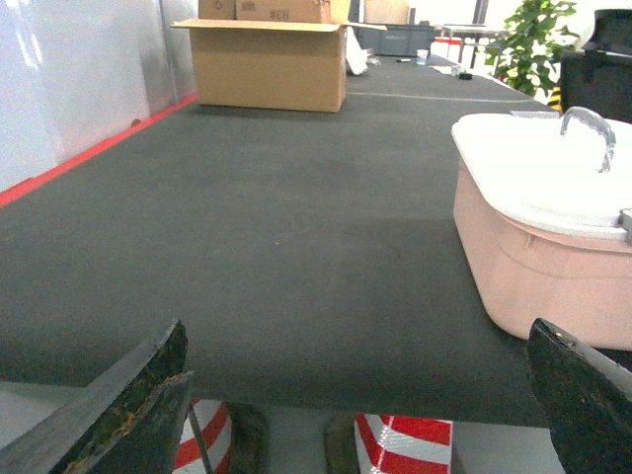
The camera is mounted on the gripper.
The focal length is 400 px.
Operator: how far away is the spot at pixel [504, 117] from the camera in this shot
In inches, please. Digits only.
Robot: 21.7
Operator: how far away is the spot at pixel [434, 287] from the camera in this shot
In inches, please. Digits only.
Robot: 18.9
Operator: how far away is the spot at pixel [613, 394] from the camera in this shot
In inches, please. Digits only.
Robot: 2.8
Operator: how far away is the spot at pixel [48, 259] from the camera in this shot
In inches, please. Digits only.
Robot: 20.3
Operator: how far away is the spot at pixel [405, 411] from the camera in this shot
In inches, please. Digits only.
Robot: 14.3
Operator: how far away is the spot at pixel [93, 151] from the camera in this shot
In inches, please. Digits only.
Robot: 35.4
